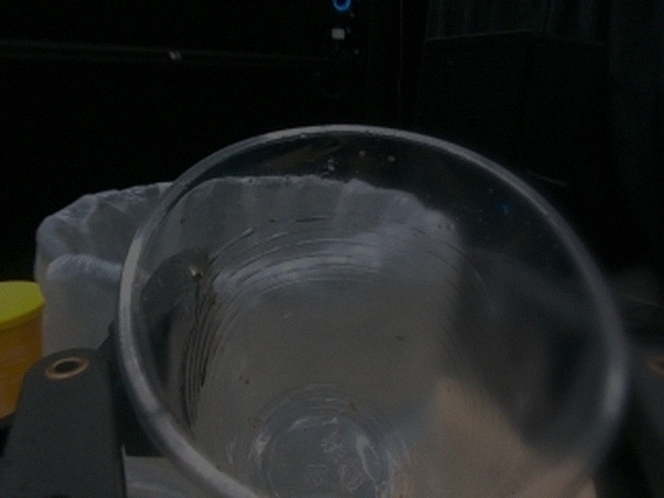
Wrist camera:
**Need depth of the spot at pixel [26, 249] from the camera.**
Roughly 104.8 centimetres from the viewpoint.

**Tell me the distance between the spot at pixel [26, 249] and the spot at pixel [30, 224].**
Just about 6.4 centimetres.

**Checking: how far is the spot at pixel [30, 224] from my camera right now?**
Close to 104.0 centimetres.

